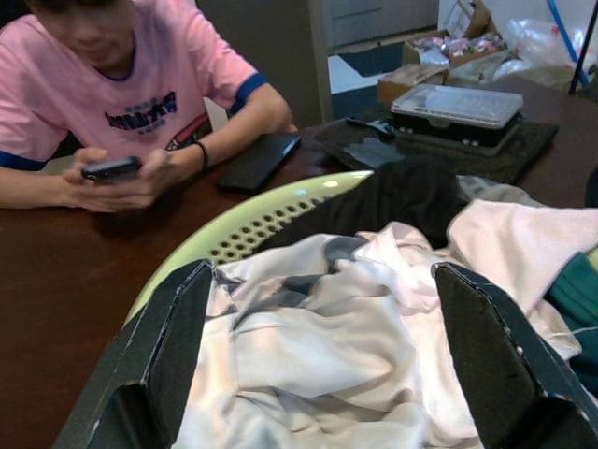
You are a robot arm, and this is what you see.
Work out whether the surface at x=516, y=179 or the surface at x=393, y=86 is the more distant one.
the surface at x=393, y=86
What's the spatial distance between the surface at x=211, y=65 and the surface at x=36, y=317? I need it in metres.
approximately 0.503 m
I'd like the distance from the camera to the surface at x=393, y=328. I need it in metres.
approximately 0.219 m
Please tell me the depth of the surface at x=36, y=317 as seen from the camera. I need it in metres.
approximately 0.423 m
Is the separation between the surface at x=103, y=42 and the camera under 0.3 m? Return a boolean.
false
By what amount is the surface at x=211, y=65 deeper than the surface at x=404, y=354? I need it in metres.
approximately 0.492 m
